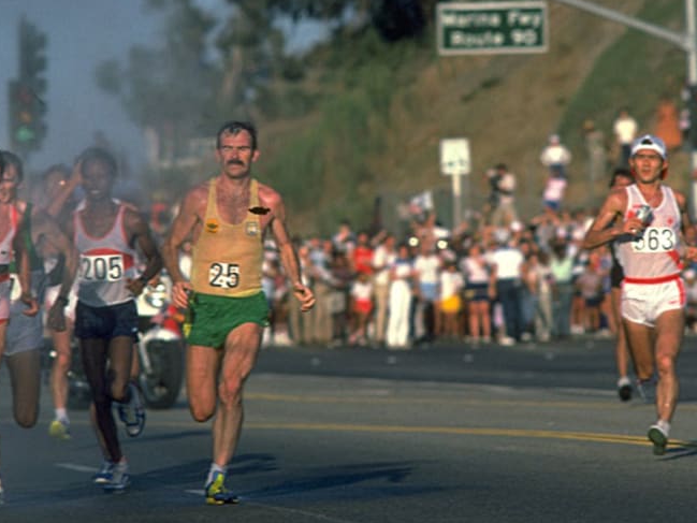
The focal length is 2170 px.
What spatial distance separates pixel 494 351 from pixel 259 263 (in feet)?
67.1

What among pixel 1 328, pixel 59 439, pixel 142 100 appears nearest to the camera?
pixel 1 328

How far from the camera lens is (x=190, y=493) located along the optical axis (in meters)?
12.4

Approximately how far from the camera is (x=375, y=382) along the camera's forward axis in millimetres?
25008

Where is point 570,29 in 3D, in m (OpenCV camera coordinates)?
(7.31, -7.63, 71.25)

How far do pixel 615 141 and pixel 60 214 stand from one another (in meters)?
35.3

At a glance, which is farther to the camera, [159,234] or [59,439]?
[159,234]

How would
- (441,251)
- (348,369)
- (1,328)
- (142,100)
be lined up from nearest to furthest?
(1,328)
(348,369)
(441,251)
(142,100)

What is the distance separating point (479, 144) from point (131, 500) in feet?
182

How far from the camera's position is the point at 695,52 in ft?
116

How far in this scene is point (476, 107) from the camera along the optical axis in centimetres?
6970

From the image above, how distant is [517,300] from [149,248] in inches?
836

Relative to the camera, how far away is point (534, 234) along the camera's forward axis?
36303 millimetres

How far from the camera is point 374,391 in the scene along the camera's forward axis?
2324 centimetres

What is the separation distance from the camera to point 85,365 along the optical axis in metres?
13.2

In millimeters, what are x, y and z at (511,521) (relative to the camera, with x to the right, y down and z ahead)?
(796, 1268, 10565)

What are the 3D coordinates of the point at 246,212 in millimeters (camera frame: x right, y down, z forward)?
(-554, -268, 11813)

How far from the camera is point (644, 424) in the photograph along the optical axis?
665 inches

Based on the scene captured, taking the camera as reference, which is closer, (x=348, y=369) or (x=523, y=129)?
(x=348, y=369)

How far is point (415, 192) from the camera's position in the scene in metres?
51.5

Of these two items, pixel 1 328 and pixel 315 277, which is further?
pixel 315 277

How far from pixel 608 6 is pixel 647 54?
651 cm

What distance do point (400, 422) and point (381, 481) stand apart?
5282 millimetres
